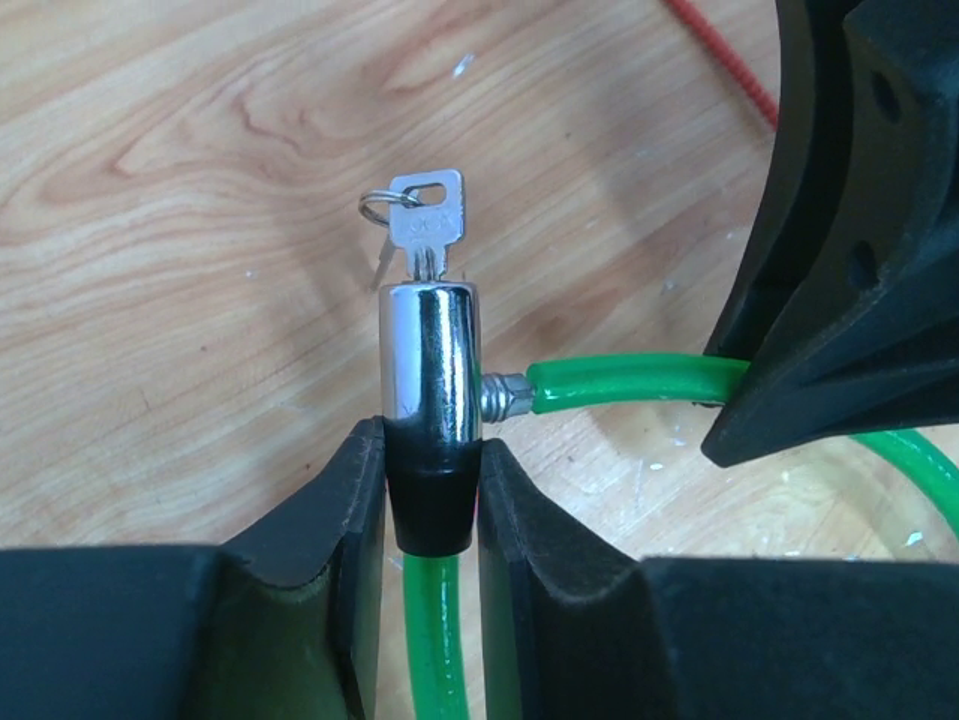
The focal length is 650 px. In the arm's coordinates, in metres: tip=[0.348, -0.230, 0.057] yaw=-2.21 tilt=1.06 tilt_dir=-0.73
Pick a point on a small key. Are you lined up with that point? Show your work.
Small key: pixel (426, 228)
Going straight down, the gripper lands at: (436, 447)
Gap right in the picture ≈ -0.006 m
Gap up in the picture ≈ 0.044 m
Picture right, in the arm's axes = (cos(yaw), sin(yaw)) = (cos(-2.21), sin(-2.21)) = (-0.597, -0.803)
Picture up, in the arm's axes = (-sin(yaw), cos(yaw)) = (0.803, -0.597)
Move = gap right × picture right + gap up × picture up = -0.006 × (-0.597, -0.803) + 0.044 × (0.803, -0.597) = (0.039, -0.021) m
New position = tip + move = (0.348, -0.230) + (0.039, -0.021) = (0.387, -0.251) m
Distance to move = √(0.039² + (-0.021)²) = 0.044 m
Lined up (within 0.02 m)? 0.044 ≥ 0.02, so no
